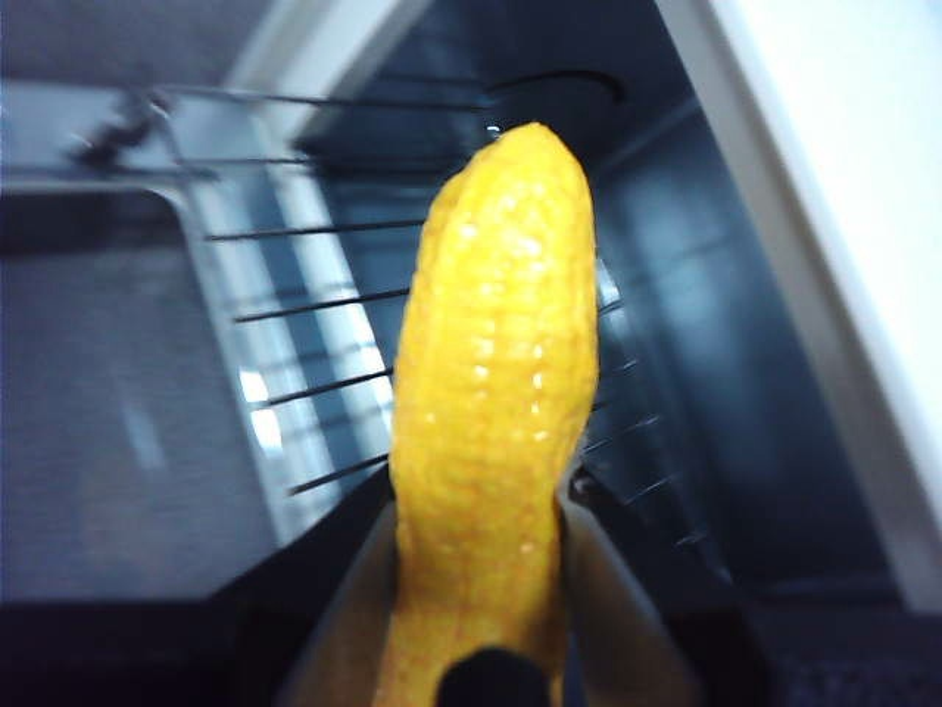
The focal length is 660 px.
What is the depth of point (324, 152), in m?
0.284
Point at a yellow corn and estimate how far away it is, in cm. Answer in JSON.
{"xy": [495, 367], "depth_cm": 10.3}
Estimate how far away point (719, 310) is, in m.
0.358
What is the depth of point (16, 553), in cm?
19.0
